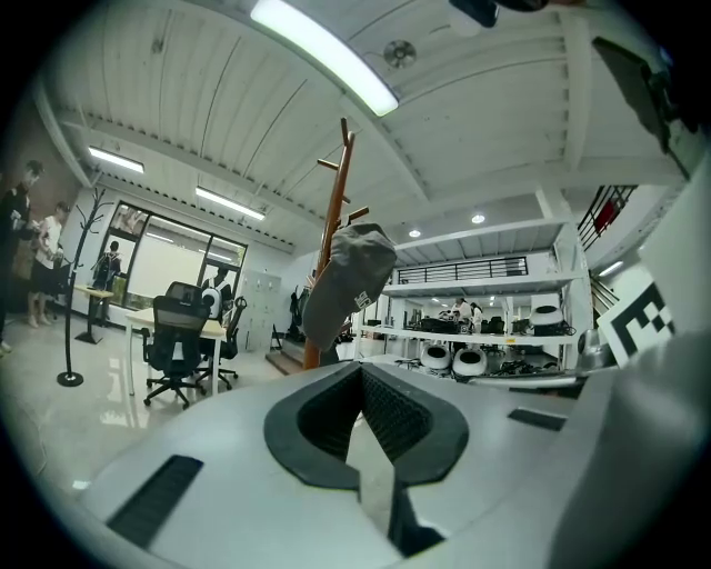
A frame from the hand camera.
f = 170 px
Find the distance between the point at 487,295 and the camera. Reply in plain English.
145 centimeters from the camera.
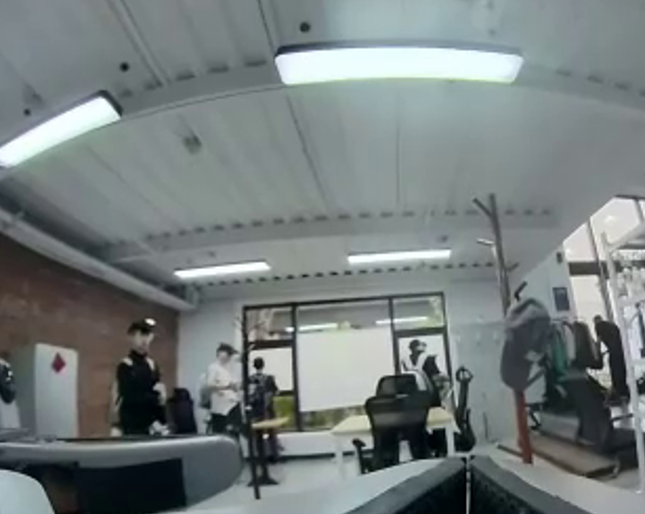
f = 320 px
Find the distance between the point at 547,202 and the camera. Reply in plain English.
285 centimeters from the camera.
